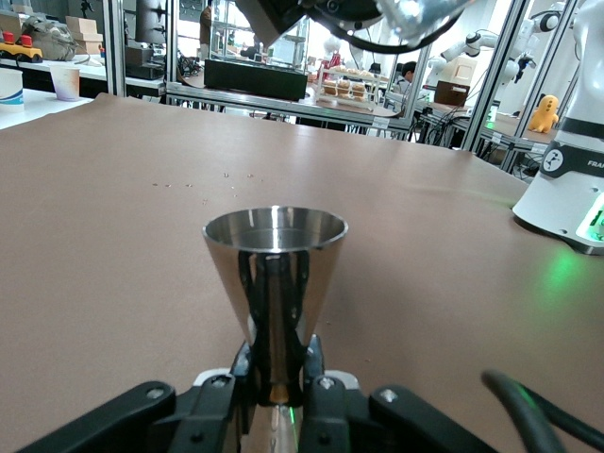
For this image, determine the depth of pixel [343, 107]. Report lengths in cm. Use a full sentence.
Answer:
Pixel [343, 107] lies at roughly 190.5 centimetres from the camera.
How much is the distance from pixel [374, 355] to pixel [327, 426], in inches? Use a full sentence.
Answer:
In the real scene, pixel [374, 355] and pixel [327, 426] are separated by 8.7 inches, point to point.
